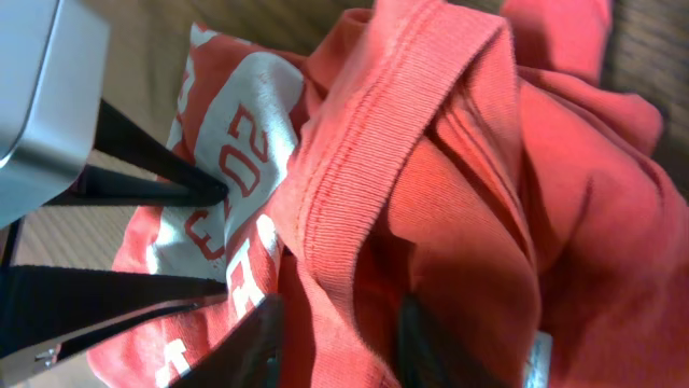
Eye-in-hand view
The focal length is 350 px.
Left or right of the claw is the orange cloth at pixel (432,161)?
Right.
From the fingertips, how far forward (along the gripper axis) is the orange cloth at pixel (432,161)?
11 millimetres.
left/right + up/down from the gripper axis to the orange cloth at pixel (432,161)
23 millimetres right, then 42 millimetres up.
